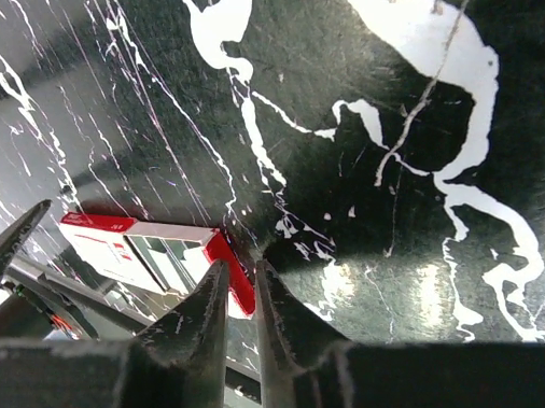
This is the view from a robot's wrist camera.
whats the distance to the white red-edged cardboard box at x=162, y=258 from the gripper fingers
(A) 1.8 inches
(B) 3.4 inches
(A)
